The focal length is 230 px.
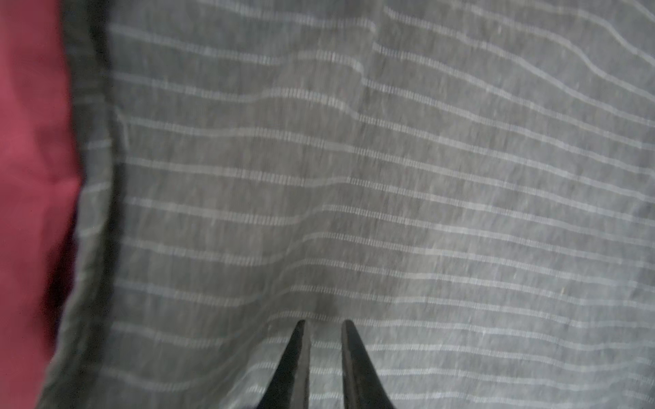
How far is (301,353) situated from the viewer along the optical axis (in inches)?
2.94

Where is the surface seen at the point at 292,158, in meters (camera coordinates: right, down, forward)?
(-0.012, -0.015, 0.079)

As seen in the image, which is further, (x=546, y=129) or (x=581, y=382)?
(x=581, y=382)

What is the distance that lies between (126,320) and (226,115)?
6.7cm

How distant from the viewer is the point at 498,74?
0.10m

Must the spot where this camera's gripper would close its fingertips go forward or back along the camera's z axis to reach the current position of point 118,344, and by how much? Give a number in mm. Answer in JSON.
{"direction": "back", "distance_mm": 26}

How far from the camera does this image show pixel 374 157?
0.320 ft

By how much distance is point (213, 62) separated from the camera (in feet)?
0.26

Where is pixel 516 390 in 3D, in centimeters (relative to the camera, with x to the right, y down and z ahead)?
(11.2, 10.3, 13.5)

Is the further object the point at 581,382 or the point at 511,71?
the point at 581,382

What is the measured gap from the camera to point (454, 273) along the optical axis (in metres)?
0.12

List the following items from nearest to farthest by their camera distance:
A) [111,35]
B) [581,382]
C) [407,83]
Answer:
1. [111,35]
2. [407,83]
3. [581,382]

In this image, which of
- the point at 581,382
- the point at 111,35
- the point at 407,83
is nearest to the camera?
the point at 111,35

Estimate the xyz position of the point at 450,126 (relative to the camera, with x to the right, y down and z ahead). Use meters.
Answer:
(0.054, -0.032, 0.101)

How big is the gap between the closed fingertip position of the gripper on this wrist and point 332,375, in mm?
35

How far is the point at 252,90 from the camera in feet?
0.27

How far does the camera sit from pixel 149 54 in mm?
73

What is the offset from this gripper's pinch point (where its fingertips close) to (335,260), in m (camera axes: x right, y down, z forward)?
(0.005, -0.027, 0.011)

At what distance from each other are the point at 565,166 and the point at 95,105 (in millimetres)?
192

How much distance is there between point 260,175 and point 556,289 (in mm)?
166

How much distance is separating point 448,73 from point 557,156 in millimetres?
71

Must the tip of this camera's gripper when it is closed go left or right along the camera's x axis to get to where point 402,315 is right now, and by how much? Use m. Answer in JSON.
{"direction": "right", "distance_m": 0.039}

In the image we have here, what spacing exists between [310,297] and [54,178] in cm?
9.3

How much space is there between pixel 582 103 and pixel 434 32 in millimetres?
83

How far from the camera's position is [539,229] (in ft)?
0.38

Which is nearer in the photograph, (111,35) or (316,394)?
(111,35)

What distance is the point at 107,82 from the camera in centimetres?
6.9
